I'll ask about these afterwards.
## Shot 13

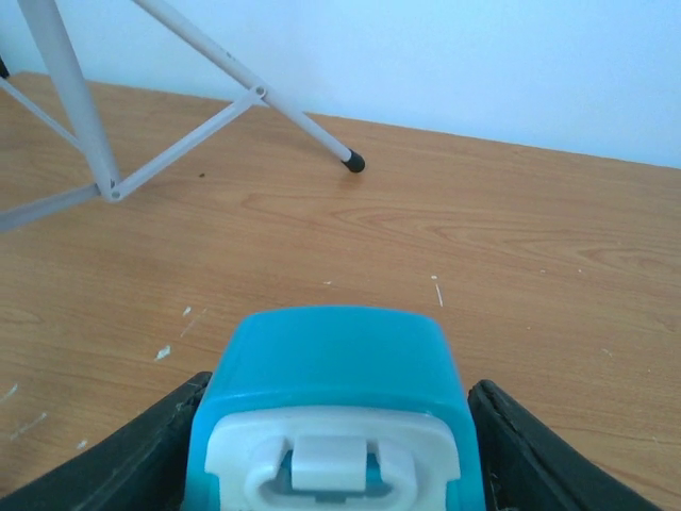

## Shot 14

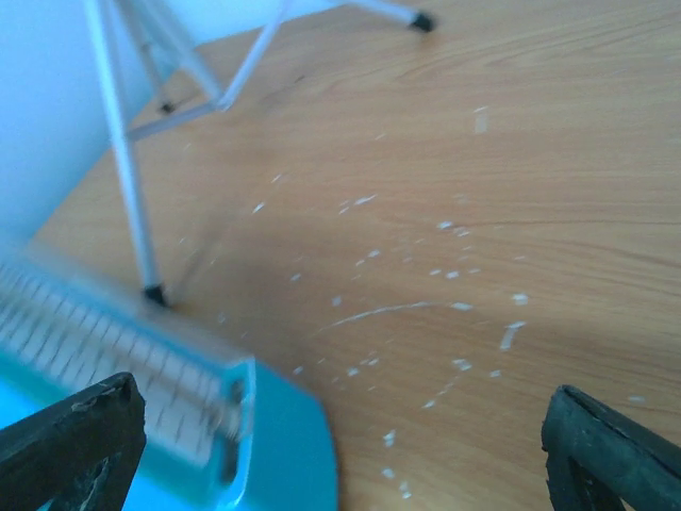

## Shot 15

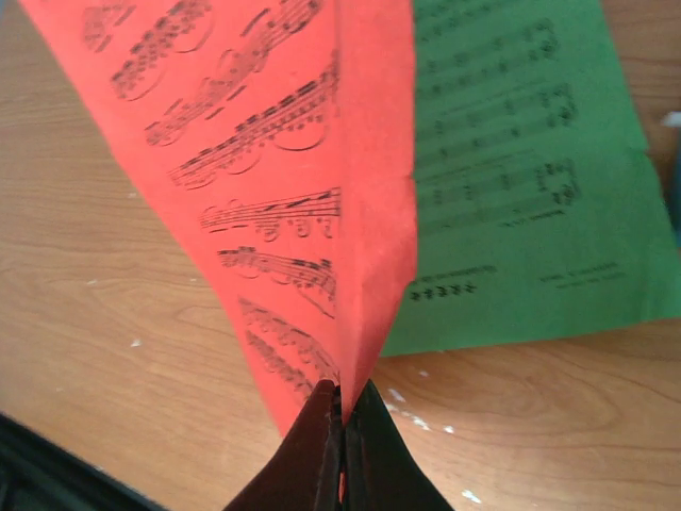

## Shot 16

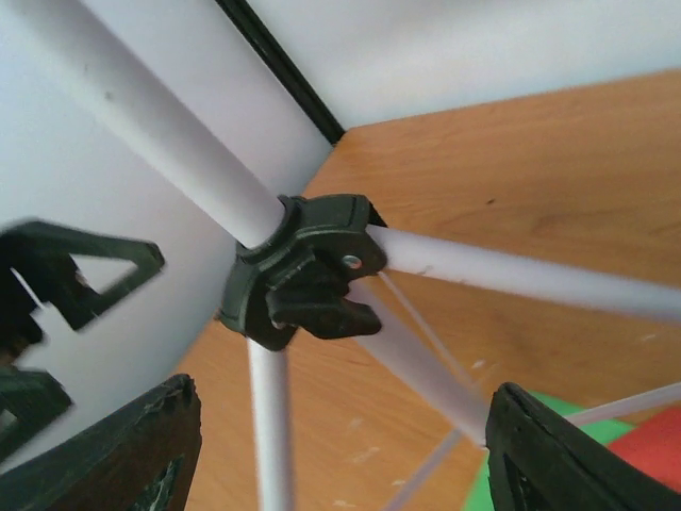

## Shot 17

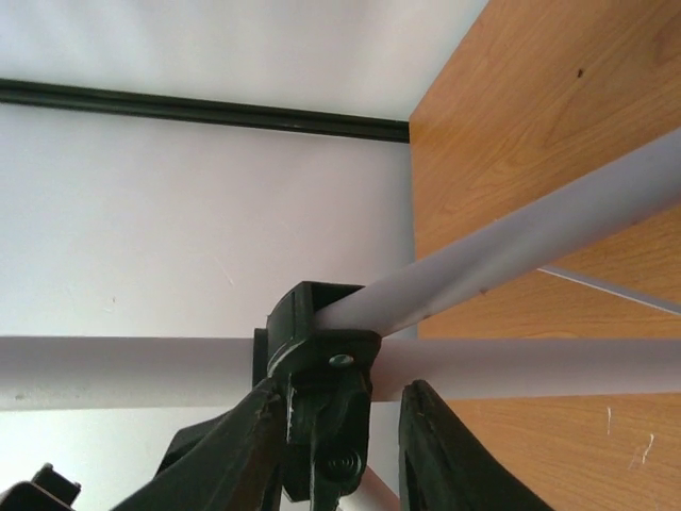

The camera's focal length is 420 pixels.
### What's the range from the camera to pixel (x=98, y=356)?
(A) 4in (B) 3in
A

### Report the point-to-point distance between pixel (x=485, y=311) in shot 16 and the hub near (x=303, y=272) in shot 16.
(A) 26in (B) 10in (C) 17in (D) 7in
B

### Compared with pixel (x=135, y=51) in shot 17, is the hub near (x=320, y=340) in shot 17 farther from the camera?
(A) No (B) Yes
A

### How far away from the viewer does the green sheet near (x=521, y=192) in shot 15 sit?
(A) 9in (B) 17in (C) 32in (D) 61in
A

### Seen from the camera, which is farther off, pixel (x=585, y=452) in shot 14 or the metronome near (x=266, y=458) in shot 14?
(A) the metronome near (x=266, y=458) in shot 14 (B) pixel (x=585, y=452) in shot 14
A

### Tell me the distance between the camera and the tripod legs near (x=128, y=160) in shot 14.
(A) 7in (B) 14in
B

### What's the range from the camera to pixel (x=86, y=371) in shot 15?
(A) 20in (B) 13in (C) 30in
B

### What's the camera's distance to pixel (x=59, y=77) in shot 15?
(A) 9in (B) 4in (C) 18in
C

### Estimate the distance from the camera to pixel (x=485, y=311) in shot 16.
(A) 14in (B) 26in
A

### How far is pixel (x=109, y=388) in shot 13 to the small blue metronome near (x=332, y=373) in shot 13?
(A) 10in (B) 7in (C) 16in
A

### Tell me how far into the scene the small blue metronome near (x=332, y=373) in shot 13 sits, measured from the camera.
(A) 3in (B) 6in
A

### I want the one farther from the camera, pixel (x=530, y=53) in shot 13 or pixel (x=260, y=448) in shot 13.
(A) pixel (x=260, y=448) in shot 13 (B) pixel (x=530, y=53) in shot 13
B

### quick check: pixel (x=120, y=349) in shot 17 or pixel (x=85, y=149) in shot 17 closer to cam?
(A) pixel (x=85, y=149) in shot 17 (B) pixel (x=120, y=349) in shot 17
B

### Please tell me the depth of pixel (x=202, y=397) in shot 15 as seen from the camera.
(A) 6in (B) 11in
B

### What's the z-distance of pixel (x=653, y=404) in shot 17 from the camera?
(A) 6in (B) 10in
B

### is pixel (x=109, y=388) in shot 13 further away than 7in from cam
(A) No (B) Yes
B

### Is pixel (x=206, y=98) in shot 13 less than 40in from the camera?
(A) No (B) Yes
B

